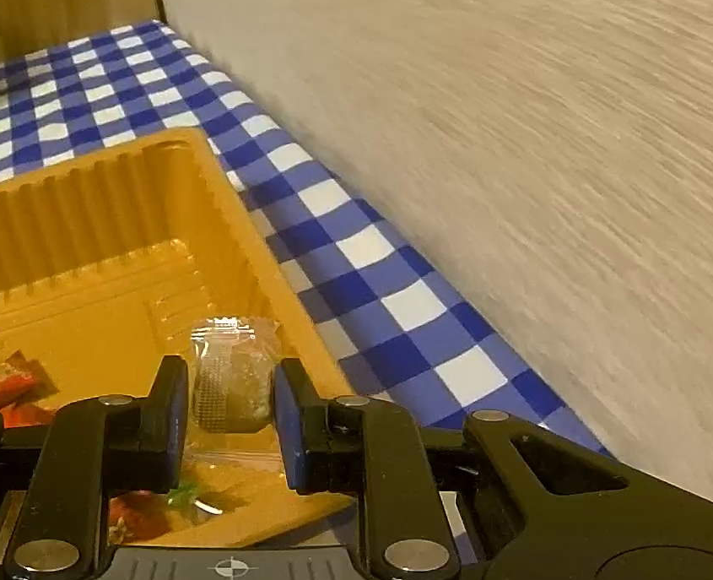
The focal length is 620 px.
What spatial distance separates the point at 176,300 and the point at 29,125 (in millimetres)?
311

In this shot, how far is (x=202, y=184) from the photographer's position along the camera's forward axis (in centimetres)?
34.2

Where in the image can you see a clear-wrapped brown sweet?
(234, 382)

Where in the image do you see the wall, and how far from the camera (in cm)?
[613,62], 20.2 cm

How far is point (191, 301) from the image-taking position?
35.8 centimetres

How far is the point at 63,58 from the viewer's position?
63.7 centimetres

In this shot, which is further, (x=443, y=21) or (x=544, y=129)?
(x=443, y=21)

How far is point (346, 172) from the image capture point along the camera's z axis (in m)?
0.438

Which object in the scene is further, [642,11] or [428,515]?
[642,11]

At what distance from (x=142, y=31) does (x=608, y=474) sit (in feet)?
2.435

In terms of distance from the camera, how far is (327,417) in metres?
0.104

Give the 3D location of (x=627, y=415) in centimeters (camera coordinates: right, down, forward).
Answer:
(12.4, 5.8, 26.3)

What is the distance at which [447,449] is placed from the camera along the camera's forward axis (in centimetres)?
9.2

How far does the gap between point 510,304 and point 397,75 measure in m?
0.136

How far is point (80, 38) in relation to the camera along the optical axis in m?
0.672

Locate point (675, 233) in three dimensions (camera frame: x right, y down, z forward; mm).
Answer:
(117, -17, 208)

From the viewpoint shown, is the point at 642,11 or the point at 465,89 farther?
the point at 465,89

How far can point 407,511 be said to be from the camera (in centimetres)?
7.1

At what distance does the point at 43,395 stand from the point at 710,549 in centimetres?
32.1
